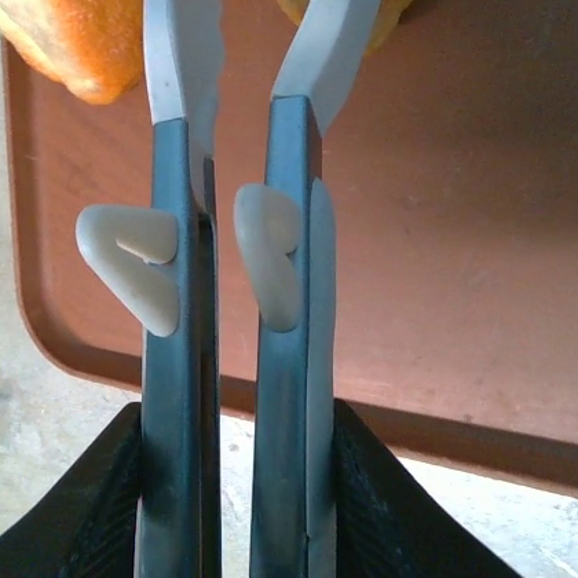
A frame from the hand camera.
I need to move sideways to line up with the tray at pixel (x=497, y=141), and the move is 7.2 centimeters right.
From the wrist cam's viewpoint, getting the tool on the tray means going up.
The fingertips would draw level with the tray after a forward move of 7.5 centimeters.
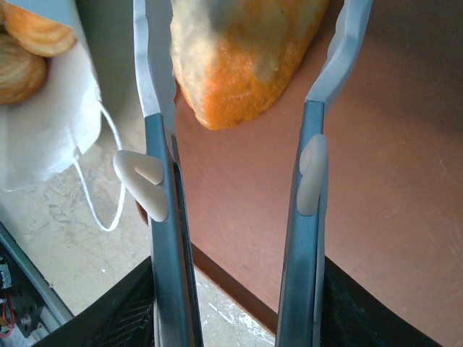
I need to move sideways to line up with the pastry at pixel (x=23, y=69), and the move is 23.9 centimeters left.
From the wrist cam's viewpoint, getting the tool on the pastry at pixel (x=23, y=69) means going up.
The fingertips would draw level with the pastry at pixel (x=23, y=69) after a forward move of 26.0 centimeters.
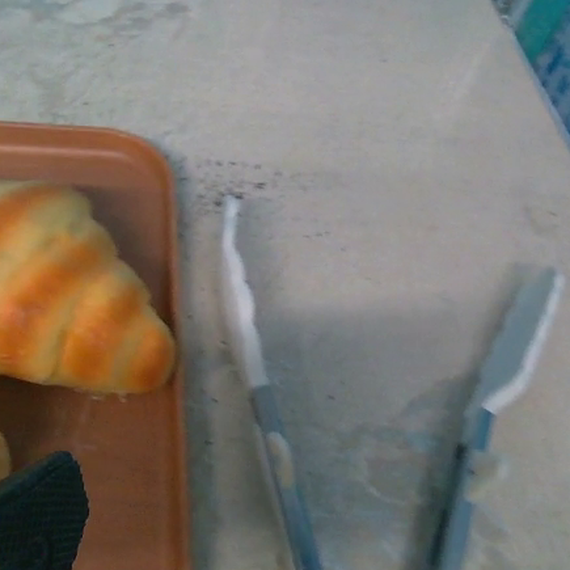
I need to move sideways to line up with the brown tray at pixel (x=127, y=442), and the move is 7.6 centimeters left.
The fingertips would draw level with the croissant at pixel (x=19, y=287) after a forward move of 7.8 centimeters.
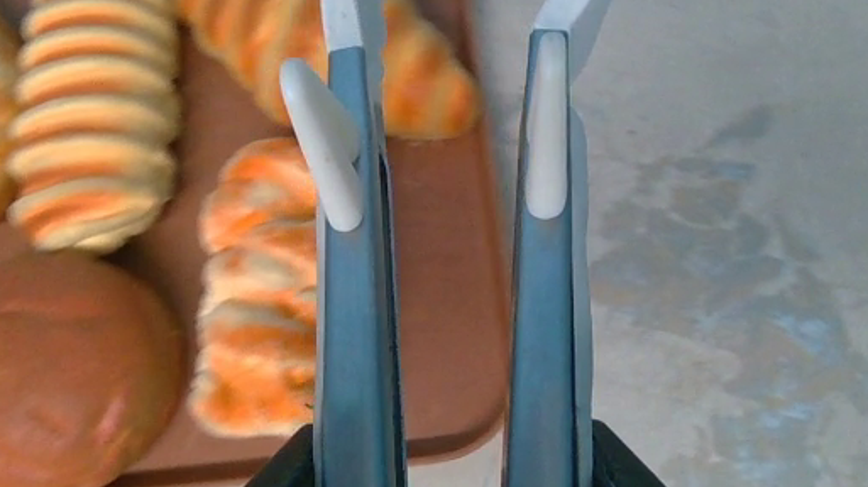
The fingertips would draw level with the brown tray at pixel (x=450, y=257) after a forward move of 17.2 centimeters.
